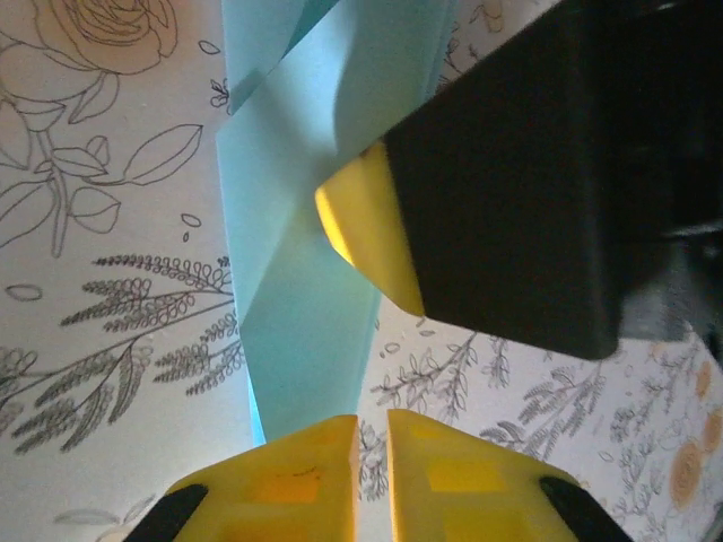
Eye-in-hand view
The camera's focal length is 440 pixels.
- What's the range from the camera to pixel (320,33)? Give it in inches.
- Maybe 4.6 inches.
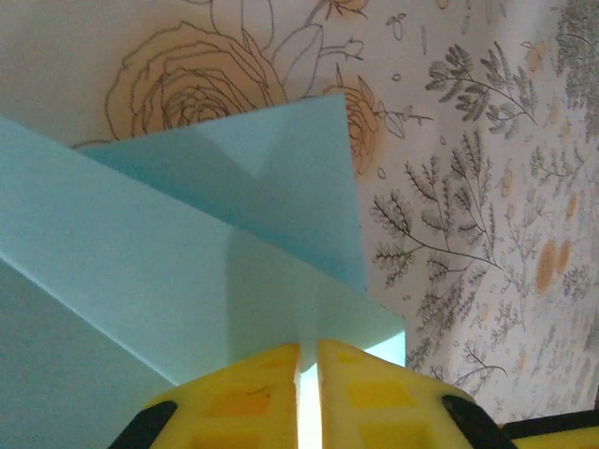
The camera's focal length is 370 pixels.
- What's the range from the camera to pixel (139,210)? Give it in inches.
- Maybe 2.5 inches.
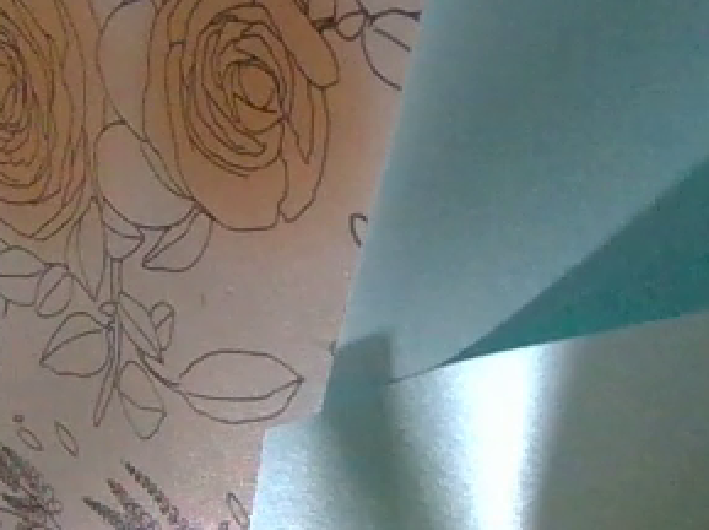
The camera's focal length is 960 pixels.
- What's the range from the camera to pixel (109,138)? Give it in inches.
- Maybe 4.4 inches.
